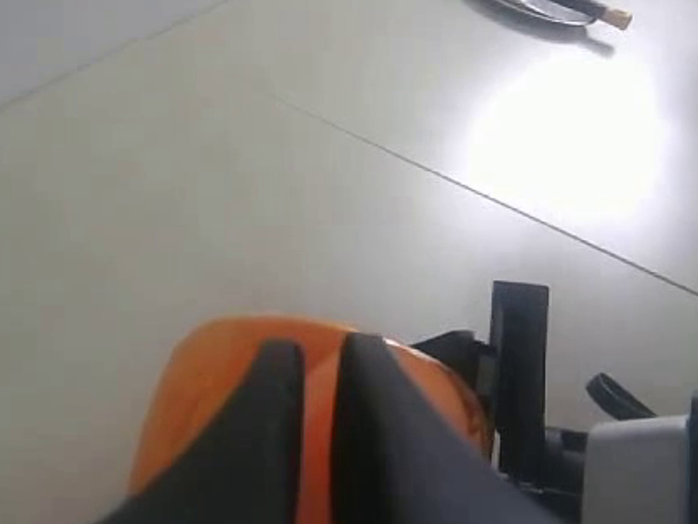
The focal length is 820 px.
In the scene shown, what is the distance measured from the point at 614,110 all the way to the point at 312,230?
45.1 centimetres

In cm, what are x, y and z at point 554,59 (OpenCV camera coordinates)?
(23.1, -22.7, 92.5)

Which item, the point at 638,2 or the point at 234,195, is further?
the point at 638,2

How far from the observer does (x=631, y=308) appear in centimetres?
60.2

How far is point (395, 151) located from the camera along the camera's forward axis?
66.8 cm

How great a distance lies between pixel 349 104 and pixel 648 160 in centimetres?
30.0

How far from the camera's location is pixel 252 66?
0.704 metres

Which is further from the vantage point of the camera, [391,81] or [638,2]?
[638,2]

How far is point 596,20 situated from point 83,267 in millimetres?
809

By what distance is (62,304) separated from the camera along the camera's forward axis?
441 mm

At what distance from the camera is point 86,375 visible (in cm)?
41.3

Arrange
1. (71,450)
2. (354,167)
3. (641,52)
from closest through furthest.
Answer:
(71,450) < (354,167) < (641,52)

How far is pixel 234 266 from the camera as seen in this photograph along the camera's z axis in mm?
505

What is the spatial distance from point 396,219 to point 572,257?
0.140m

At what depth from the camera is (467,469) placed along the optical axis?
8.1cm

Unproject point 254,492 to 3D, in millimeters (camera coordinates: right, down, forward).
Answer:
(-9, 21, 76)

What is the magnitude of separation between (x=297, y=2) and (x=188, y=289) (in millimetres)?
458

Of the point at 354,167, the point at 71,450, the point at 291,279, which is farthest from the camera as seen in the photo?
the point at 354,167

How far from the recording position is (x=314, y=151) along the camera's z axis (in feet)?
2.066

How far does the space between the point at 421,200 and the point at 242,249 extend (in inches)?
6.57

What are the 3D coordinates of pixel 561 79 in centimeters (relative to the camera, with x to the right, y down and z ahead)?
(22.7, -19.6, 88.4)

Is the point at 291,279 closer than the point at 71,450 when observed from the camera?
No

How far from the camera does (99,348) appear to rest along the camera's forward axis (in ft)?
1.403
